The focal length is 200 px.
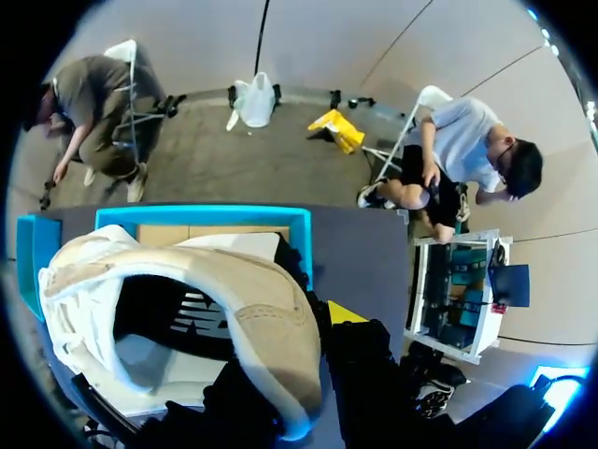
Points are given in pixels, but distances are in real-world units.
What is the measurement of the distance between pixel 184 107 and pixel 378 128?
1.661m

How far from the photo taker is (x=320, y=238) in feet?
1.422

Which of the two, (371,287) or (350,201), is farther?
(350,201)

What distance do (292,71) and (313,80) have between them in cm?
19.4

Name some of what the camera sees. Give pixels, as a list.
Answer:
- beige-and-white suede sneaker (270, 317)

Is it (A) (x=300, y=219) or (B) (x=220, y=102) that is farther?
(B) (x=220, y=102)

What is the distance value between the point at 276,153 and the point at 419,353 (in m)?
1.933

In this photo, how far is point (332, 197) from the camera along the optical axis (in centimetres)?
128.8

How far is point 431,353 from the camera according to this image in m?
1.184

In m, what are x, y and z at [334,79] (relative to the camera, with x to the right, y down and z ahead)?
(0.172, -1.140, 1.173)

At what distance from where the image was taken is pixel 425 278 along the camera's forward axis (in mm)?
1300

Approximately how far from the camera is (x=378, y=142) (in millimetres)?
1511

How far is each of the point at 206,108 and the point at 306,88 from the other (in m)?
0.782

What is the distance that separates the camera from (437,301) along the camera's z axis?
1.130m

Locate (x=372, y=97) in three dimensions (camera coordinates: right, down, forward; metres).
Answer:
(0.530, -1.170, 1.399)

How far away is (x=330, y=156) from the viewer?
133.0 centimetres

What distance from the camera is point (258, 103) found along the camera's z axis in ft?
3.462

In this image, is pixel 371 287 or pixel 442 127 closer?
pixel 371 287
